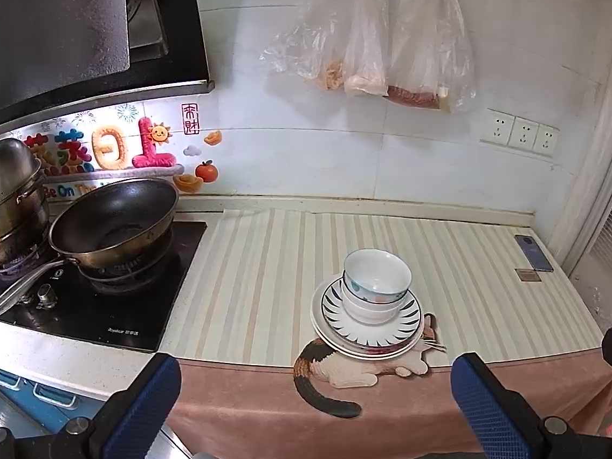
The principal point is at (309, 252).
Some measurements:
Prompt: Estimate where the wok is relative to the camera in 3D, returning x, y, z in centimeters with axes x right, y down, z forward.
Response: (-45.2, -9.0, 67.5)

